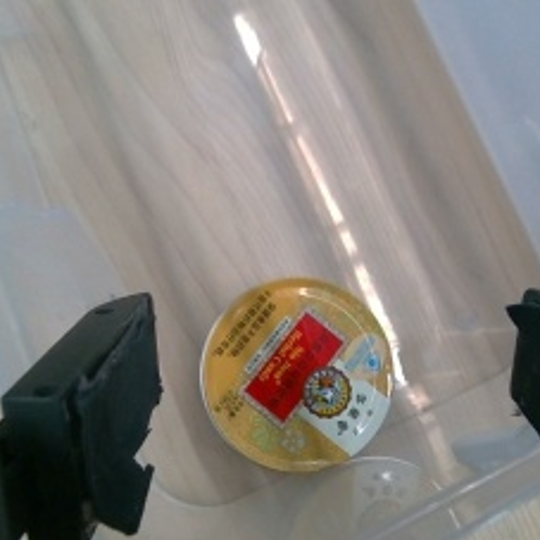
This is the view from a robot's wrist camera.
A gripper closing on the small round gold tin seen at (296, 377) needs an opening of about 7 cm.
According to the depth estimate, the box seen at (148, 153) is 22 cm from the camera.
